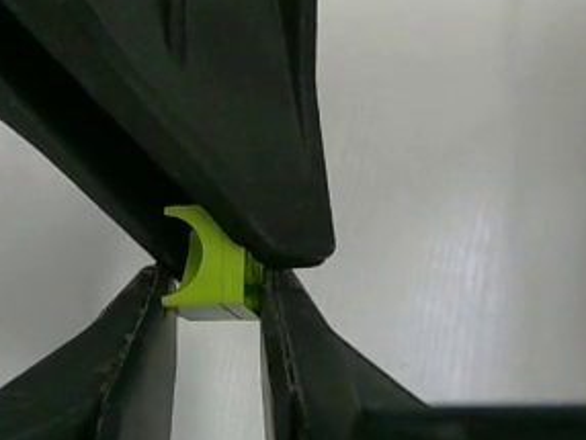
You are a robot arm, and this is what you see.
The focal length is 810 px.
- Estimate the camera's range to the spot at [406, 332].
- 406 mm
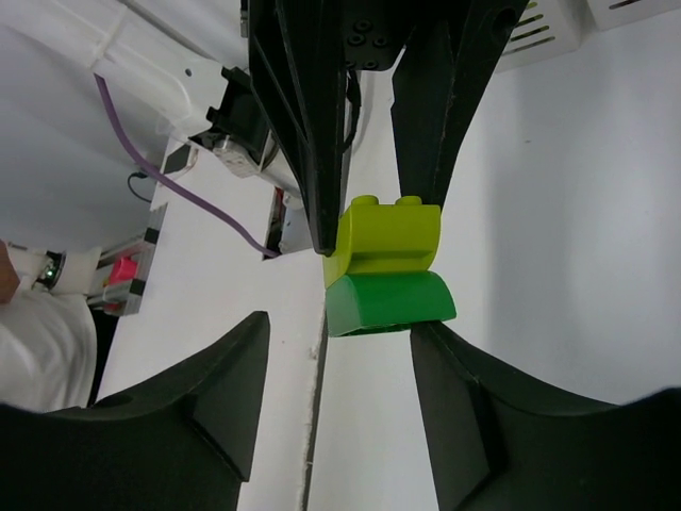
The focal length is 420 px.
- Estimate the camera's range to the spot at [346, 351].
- 409 mm
